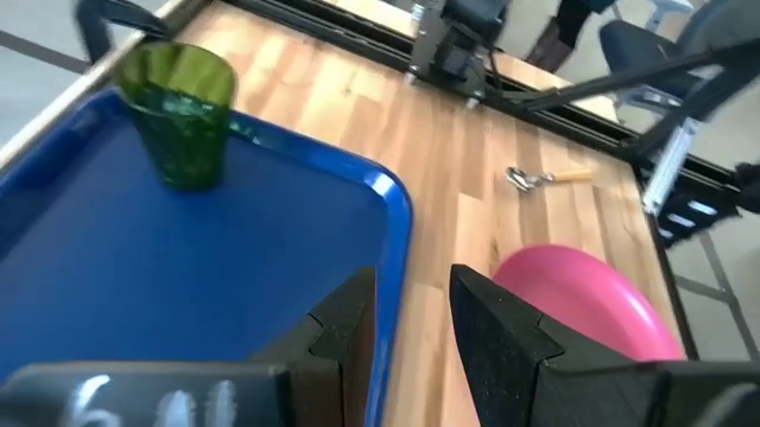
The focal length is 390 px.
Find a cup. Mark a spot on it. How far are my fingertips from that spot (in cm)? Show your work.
Where the fingertips would meet: pixel (418, 284), depth ≈ 11.0 cm
Cup: pixel (175, 81), depth ≈ 33.6 cm
Forward = object depth - fingertip depth = 33.6 - 11.0 = 22.6 cm
Right of the fingertips ≈ -19.3 cm
Down from the fingertips ≈ -13.9 cm
Total distance = √(forward² + right² + down²) = √(22.6² + (-19.3)² + (-13.9)²) = 32.8 cm
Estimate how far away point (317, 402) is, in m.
0.04
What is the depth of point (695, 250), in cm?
218.9
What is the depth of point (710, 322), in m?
1.91
